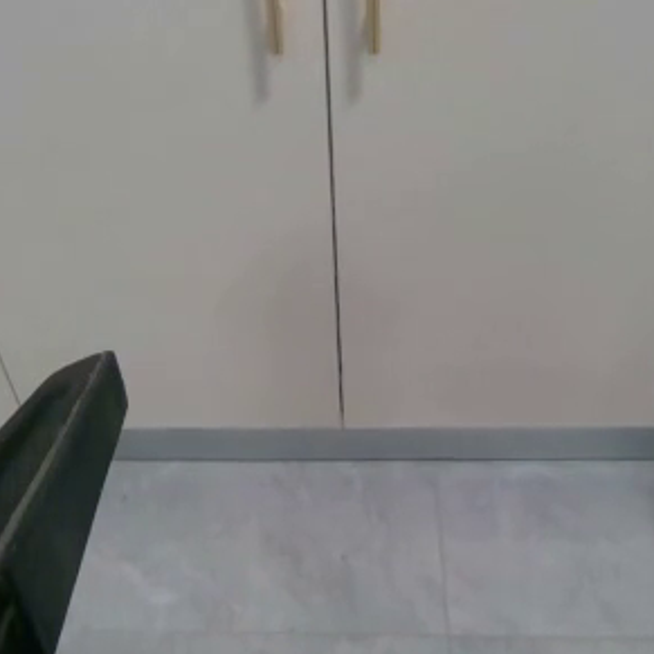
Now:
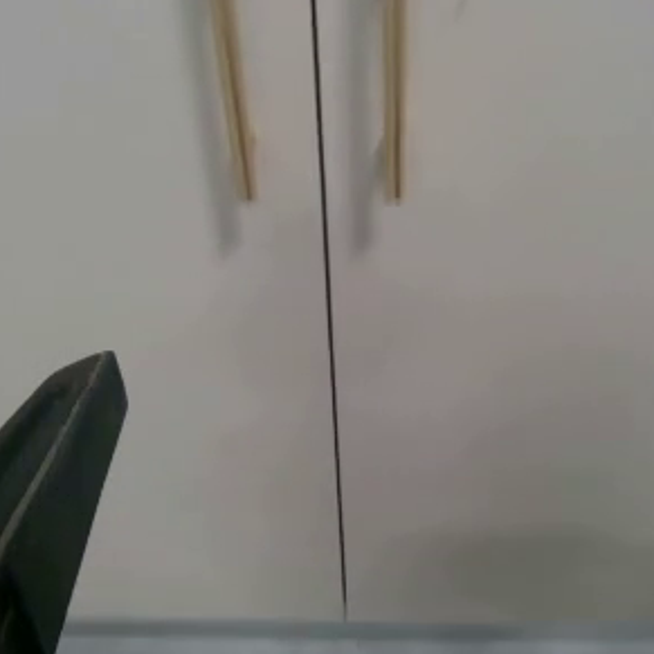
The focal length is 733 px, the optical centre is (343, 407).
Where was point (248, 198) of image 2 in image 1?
[276, 52]
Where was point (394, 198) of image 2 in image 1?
[374, 53]
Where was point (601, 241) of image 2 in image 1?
[512, 89]
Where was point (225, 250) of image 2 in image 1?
[260, 96]
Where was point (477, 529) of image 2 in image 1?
[440, 337]
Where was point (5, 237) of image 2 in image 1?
[112, 85]
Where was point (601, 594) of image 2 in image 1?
[538, 402]
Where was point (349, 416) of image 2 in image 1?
[344, 233]
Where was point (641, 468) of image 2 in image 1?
[557, 280]
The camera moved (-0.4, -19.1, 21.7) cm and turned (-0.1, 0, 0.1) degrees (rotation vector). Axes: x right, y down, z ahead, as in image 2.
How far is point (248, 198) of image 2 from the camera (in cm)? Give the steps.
Same point in image 1: (276, 52)
Lens distortion: small
With the camera's turn undone = (276, 52) rotated by (0.1, 0, -0.1) degrees = (275, 51)
Parallax in y = 51 - 198 = -147 px
Pixels from centre = 51 - 407 = -356 px
Depth = (focal length × move down - pixels from centre × move ahead) / parallax = (733 × (-19.1) - (-356) × 21.7) / (-147) = (-14000.3 - (-7725.2)) / (-147) = -6275.1 / (-147) = 42.7 cm
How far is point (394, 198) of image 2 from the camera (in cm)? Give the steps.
Same point in image 1: (374, 53)
Lens distortion: small
With the camera's turn undone = (374, 53) rotated by (0.1, 0, -0.1) degrees = (373, 51)
Parallax in y = 51 - 198 = -147 px
Pixels from centre = 51 - 407 = -356 px
Depth = (focal length × move down - pixels from centre × move ahead) / parallax = (733 × (-19.1) - (-356) × 21.7) / (-147) = (-14000.3 - (-7725.2)) / (-147) = -6275.1 / (-147) = 42.7 cm
